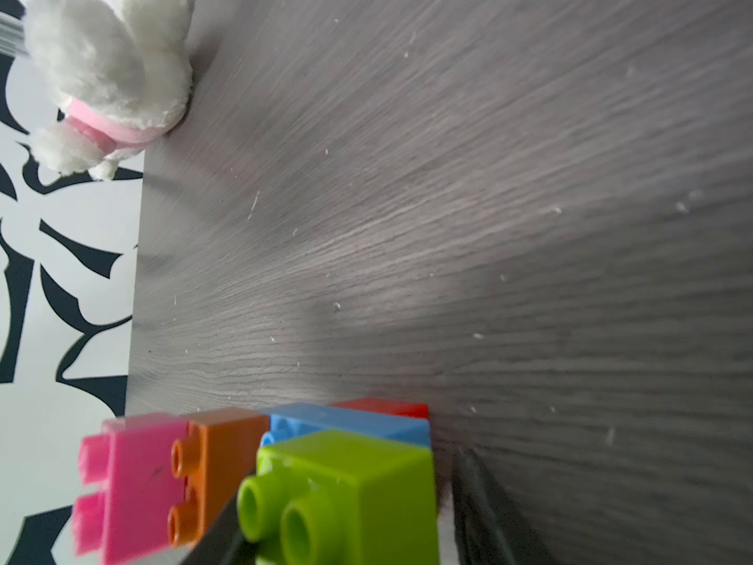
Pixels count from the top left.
To face the orange brick seen at (214, 453) head-on, the hand should translate 4.5 cm left and 0.3 cm up.
